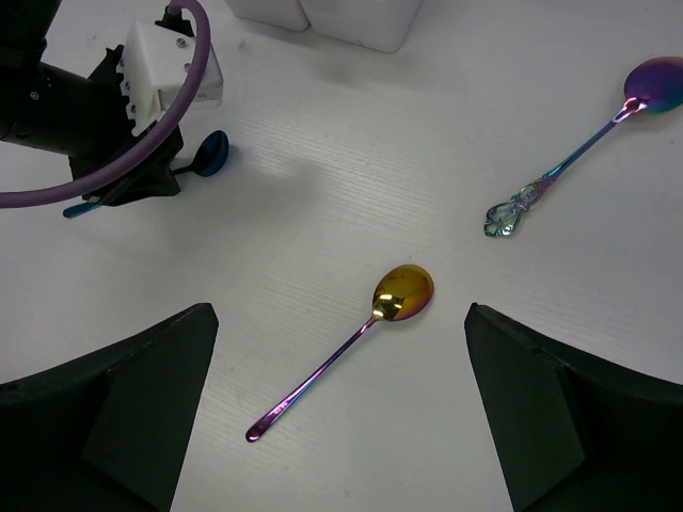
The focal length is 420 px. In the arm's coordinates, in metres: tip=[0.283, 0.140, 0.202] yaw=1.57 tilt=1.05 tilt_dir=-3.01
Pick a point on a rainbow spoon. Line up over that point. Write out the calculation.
Rainbow spoon: pixel (653, 88)
Going straight down, the gripper lands at: (396, 322)
Offset right in the image: about 0.194 m
Offset up in the image: about 0.169 m
Image right, in the arm's axes = (cos(yaw), sin(yaw)) = (cos(1.57), sin(1.57)) = (0.001, 1.000)
Image up, in the arm's axes = (-sin(yaw), cos(yaw)) = (-1.000, 0.001)
Move = offset right * image right + offset up * image up = 0.194 * (0.001, 1.000) + 0.169 * (-1.000, 0.001) = (-0.169, 0.194) m
Target = tip + move = (0.283, 0.140) + (-0.169, 0.194) = (0.114, 0.334) m
Distance to move = sqrt((-0.169)^2 + 0.194^2) = 0.257 m
Lined up before moving (within 0.02 m)? 0.257 >= 0.02, so no
